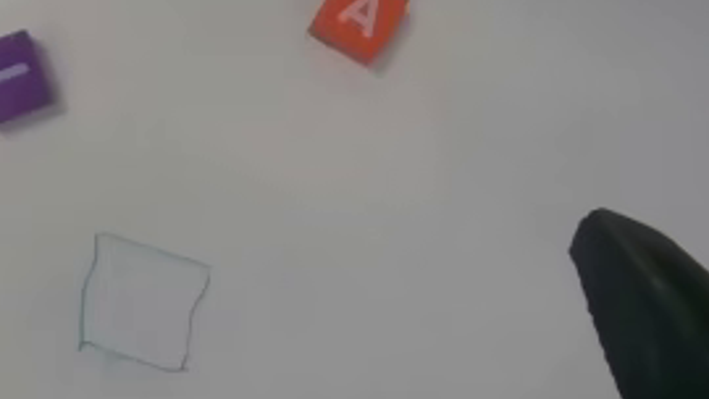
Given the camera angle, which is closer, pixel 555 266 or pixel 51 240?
pixel 51 240

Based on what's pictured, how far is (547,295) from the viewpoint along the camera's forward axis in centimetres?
38.7

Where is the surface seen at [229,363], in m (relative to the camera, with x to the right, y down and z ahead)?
(-0.053, 0.070, 0.356)

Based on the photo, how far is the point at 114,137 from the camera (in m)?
0.353

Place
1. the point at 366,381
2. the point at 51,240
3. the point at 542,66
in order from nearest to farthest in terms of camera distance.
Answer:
the point at 51,240 < the point at 366,381 < the point at 542,66

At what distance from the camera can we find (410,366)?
373 millimetres

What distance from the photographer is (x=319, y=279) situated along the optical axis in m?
0.367

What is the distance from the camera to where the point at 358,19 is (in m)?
0.362

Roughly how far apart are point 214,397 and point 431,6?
192 millimetres

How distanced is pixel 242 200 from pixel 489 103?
114mm

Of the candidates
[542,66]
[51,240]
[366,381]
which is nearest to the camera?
[51,240]

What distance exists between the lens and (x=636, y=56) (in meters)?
0.403

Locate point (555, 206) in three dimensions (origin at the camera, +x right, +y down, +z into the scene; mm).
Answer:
(84, 4, 391)

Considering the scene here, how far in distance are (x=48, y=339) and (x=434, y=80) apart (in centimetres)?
19.9

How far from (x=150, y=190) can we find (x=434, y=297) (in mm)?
130

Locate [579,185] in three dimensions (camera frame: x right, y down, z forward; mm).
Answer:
(94, -5, 394)

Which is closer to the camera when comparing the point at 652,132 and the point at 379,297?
the point at 379,297

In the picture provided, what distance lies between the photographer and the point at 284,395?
360 millimetres

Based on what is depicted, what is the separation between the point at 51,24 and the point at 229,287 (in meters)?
0.135

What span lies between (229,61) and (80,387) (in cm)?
15.2

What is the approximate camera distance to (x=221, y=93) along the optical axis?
0.364 metres

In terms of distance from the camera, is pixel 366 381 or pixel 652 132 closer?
pixel 366 381

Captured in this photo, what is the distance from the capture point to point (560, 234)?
0.390m
